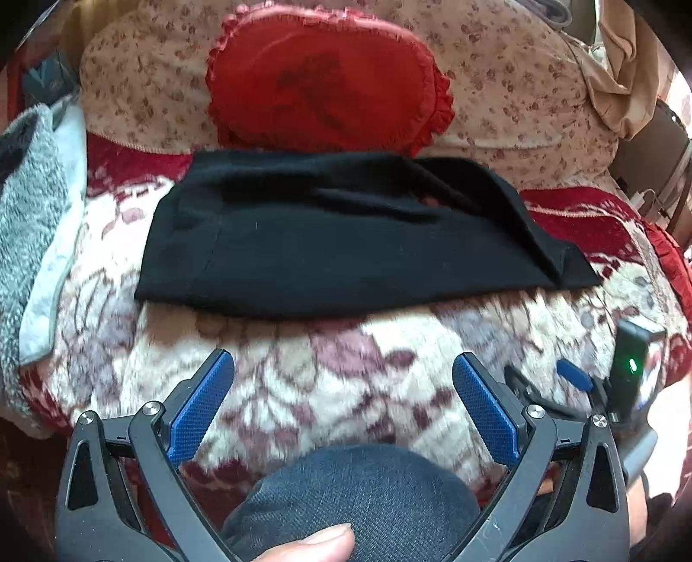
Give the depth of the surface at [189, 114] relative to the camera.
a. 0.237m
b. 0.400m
b. 0.400m
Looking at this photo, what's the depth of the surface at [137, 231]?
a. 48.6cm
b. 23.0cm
b. 23.0cm
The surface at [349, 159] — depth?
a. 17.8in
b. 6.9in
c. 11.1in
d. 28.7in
c. 11.1in
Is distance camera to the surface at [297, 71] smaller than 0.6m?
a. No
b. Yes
b. Yes
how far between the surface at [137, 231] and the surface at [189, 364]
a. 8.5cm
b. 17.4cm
b. 17.4cm
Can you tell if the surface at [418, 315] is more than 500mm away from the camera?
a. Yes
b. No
b. No
